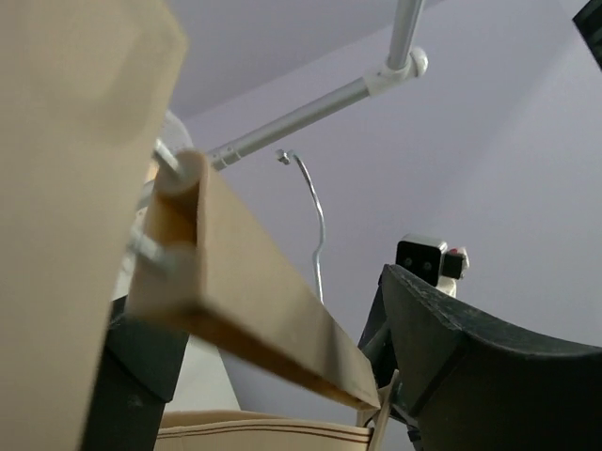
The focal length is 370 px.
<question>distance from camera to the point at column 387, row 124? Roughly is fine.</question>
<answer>78 centimetres.</answer>
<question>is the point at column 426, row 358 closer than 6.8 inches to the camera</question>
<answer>Yes.</answer>
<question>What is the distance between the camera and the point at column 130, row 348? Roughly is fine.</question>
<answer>9 centimetres.</answer>
